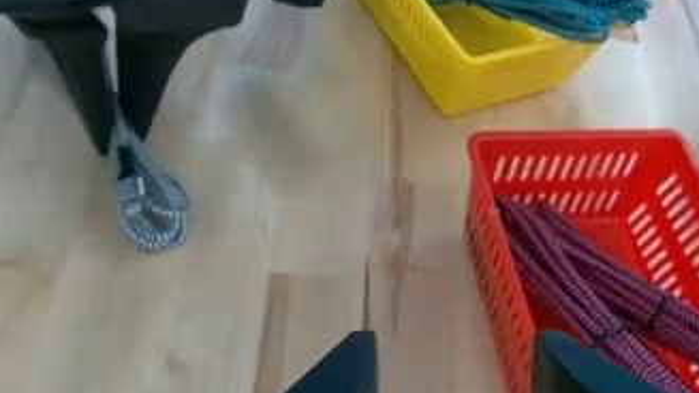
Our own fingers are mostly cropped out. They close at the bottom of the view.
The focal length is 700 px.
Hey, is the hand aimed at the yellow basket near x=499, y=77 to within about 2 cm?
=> No
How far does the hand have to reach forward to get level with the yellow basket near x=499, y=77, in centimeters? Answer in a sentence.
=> Projected onto the approach axis, the distance from the fingertips to the yellow basket near x=499, y=77 comes to 28.1 cm.
